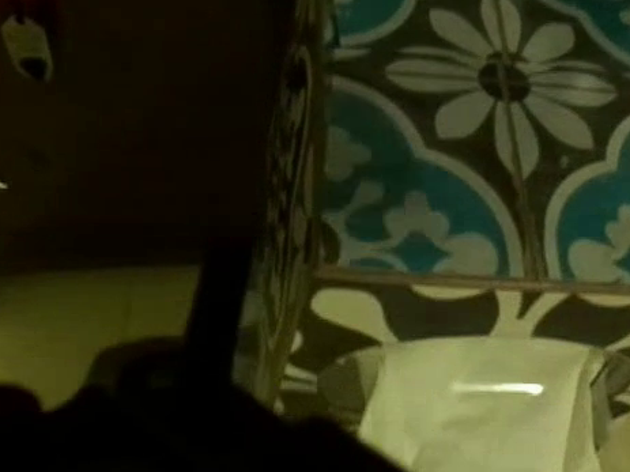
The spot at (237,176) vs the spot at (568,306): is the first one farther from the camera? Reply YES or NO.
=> YES
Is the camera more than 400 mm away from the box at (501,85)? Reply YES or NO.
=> NO
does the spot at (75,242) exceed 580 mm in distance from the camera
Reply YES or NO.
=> NO
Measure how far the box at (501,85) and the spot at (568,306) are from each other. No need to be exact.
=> approximately 63 mm
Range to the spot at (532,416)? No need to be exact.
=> approximately 272 mm
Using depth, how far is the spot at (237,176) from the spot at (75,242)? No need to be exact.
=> approximately 91 mm
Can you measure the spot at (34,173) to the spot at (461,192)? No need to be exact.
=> approximately 224 mm
